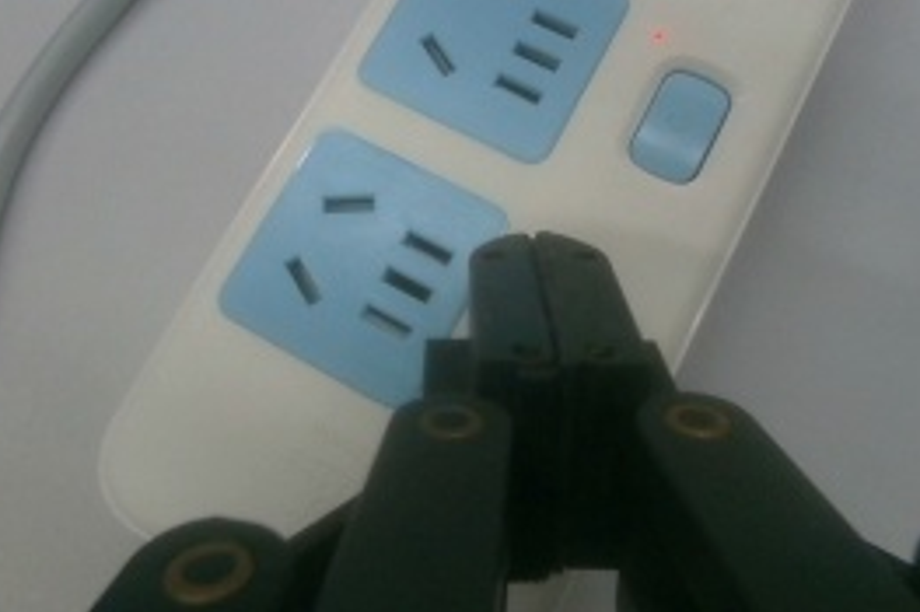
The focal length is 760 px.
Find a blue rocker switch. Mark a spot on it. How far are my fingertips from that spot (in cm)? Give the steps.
Where the fingertips would meet: pixel (524, 292), depth ~ 11.2 cm
Blue rocker switch: pixel (676, 124), depth ~ 11.8 cm
Forward = object depth - fingertip depth = 11.8 - 11.2 = 0.6 cm
Right of the fingertips ~ 2.4 cm
Down from the fingertips ~ -2.6 cm
Straight-line distance = sqrt(forward**2 + right**2 + down**2) = sqrt(0.6**2 + 2.4**2 + (-2.6)**2) = 3.6 cm
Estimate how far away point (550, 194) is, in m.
0.116
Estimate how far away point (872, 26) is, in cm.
15.1
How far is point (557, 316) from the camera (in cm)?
8.1
